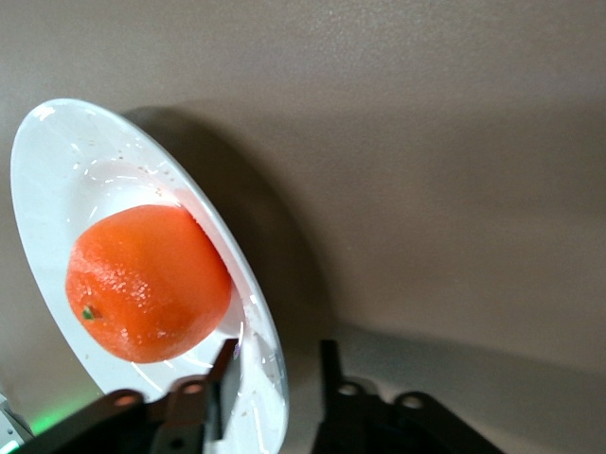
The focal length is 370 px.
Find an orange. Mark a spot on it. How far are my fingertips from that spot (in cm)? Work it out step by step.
Where the fingertips would meet: pixel (281, 361), depth ≈ 16.4 cm
Orange: pixel (148, 283), depth ≈ 15.0 cm
Ahead = object depth − fingertip depth = 15.0 − 16.4 = -1.4 cm
Right of the fingertips ≈ -5.4 cm
Down from the fingertips ≈ -3.7 cm
Total distance = √(ahead² + right² + down²) = √((-1.4)² + (-5.4)² + (-3.7)²) = 6.7 cm
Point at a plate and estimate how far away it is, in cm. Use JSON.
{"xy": [85, 165], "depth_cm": 20.2}
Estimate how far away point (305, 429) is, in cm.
21.1
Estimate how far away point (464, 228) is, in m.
0.122
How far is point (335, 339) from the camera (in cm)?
17.2
